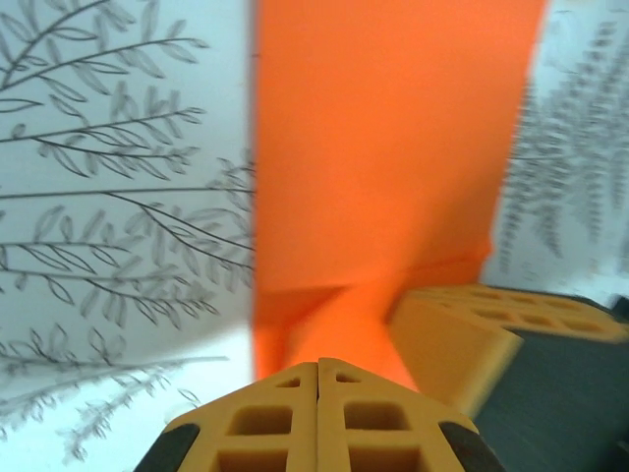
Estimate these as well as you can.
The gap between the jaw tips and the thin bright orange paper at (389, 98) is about 8 cm.
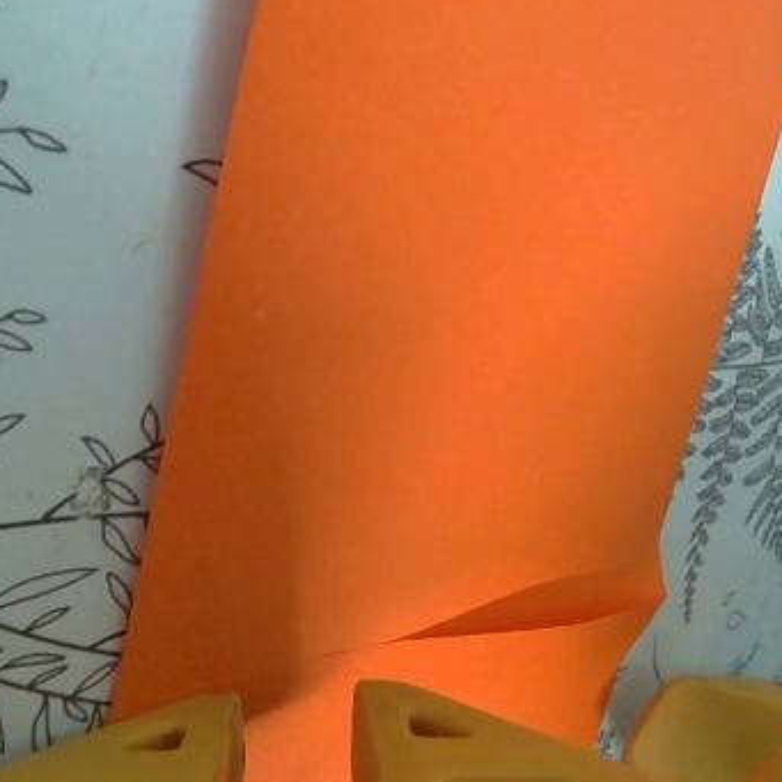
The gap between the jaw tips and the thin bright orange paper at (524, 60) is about 7 cm.
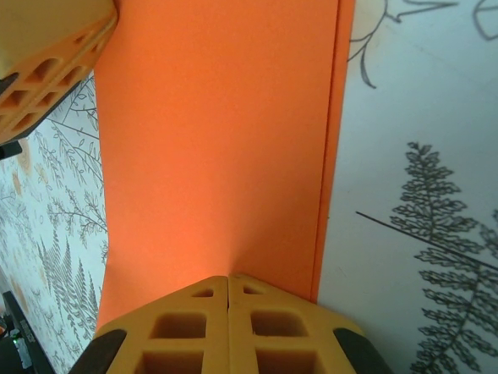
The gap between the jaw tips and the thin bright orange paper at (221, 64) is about 6 cm.
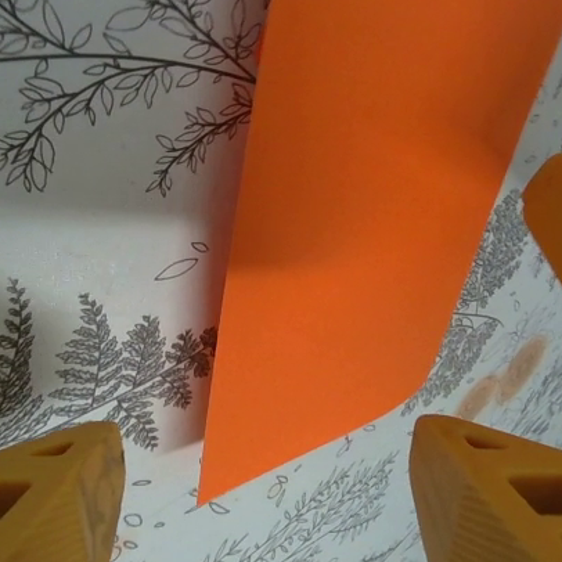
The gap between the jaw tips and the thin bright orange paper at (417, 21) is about 9 cm.
